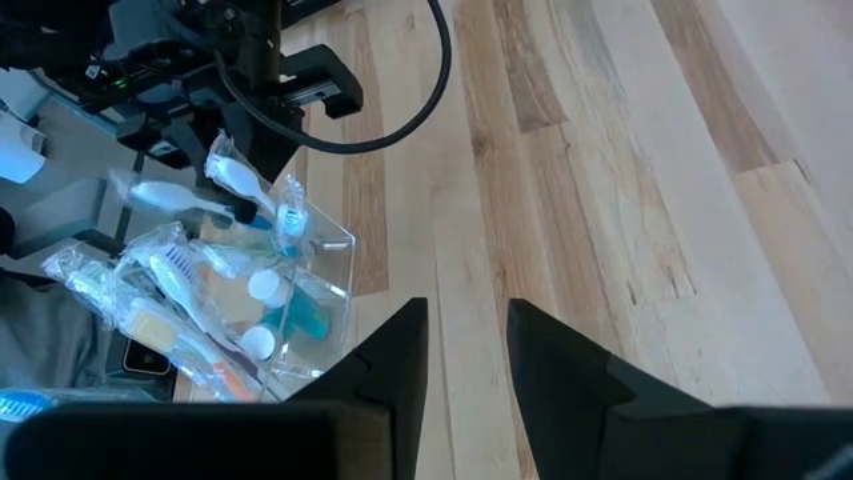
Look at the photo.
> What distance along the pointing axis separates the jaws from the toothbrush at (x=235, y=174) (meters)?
0.132 m
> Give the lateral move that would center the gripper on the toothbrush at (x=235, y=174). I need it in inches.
4.4 in to the left
